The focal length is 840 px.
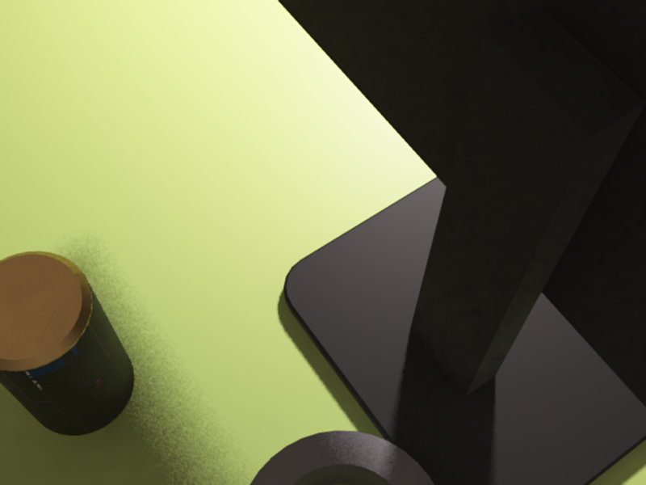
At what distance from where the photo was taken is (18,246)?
22.58 inches

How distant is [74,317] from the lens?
416mm

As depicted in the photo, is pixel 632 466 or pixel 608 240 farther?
pixel 632 466

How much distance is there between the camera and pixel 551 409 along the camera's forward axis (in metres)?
0.511

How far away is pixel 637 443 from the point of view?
1.646 ft

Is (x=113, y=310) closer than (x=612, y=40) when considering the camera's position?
No

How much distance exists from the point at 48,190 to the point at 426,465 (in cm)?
32.4

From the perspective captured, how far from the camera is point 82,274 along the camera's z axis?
0.431 meters

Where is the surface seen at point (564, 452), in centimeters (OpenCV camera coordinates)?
(14.4, 12.5, 49.8)

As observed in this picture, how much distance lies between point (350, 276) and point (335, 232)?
0.042 meters

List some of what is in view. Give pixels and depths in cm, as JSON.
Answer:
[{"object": "can", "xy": [60, 346], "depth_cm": 41.0}]

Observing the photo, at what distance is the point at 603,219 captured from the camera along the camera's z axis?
342 mm

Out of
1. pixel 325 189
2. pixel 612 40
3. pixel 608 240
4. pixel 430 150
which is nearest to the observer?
pixel 612 40

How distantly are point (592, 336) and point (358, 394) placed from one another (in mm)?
164

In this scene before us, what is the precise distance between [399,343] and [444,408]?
0.049 m

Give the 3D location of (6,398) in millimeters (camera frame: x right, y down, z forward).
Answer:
(-198, 97, 522)

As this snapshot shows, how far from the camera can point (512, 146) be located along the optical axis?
12.68 inches

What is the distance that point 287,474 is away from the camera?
0.453 m
